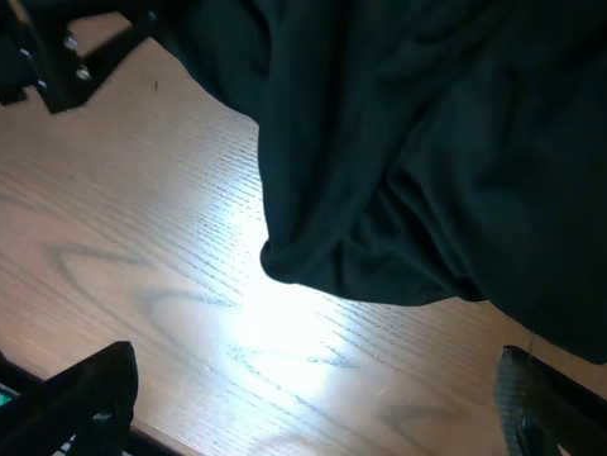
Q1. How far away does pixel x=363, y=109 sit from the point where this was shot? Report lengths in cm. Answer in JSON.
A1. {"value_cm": 24.7}

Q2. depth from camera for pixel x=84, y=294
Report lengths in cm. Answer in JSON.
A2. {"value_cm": 38.8}

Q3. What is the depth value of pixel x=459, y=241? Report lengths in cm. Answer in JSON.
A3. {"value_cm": 24.2}

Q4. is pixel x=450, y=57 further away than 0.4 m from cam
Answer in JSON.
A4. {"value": false}

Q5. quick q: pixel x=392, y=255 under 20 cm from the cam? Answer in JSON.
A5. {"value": false}

